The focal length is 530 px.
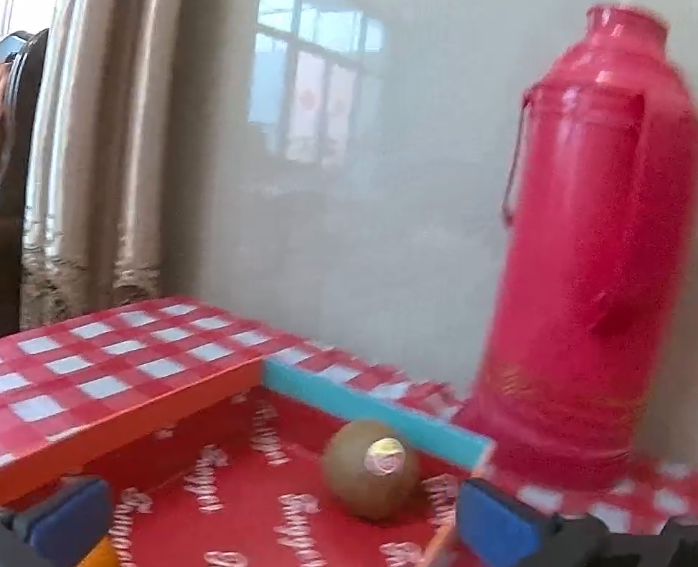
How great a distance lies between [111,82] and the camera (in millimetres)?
635

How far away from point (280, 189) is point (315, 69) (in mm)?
156

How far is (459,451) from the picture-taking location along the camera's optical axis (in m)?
0.313

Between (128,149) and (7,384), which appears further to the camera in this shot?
(128,149)

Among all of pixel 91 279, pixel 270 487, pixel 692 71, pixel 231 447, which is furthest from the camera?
pixel 91 279

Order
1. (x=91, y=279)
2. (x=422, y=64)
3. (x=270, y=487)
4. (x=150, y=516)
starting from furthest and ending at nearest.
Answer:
(x=91, y=279), (x=422, y=64), (x=270, y=487), (x=150, y=516)

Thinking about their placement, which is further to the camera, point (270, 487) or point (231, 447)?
point (231, 447)

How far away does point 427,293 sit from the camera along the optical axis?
0.572 meters

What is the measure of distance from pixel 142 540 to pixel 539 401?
28.5cm

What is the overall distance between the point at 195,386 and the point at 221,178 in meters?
0.440

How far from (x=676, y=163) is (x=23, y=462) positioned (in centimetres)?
42.2

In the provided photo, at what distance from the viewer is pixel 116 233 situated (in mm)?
691

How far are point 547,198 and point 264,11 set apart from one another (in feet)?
1.551

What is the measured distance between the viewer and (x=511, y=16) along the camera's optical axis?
0.495 meters

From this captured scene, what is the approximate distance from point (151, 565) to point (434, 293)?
0.410 meters

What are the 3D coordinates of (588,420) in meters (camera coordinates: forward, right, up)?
(0.357, 0.179, -0.094)

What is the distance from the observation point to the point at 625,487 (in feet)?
1.261

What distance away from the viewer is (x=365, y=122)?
0.589 meters

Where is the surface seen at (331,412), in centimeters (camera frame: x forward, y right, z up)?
(35.6, -1.2, -8.7)

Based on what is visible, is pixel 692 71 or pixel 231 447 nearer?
pixel 231 447

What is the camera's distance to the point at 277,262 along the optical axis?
663mm

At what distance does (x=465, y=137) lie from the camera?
1.764 feet

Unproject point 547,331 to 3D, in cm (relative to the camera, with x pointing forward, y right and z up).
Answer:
(36.4, 14.2, -3.1)
